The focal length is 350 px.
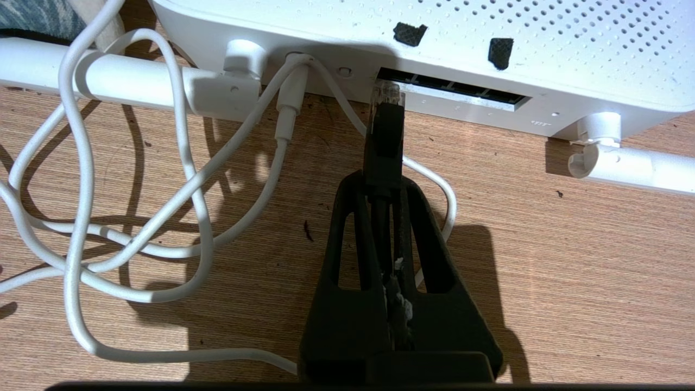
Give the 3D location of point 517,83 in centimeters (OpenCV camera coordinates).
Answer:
(5.7, -4.1, 12.0)

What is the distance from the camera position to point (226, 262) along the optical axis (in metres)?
0.126

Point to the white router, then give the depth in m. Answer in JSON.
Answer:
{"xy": [543, 43], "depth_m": 0.120}

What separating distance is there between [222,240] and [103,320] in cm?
5.4

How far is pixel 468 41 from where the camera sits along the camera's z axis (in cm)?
11.7

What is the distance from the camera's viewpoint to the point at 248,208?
131 mm

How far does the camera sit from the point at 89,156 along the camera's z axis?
0.095 m

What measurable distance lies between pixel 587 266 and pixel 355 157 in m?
0.107

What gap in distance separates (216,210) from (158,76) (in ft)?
0.160

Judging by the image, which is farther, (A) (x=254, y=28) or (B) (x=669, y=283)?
(B) (x=669, y=283)

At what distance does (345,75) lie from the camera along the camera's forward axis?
0.130m

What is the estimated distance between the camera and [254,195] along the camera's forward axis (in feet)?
0.435

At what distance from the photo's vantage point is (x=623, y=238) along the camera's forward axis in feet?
0.496

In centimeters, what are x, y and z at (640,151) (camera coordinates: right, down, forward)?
(10.7, -1.9, 12.8)

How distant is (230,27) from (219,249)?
0.247ft

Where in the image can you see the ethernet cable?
(385, 136)

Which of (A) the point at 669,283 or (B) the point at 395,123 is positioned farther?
(A) the point at 669,283

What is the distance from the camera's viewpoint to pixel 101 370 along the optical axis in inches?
4.44
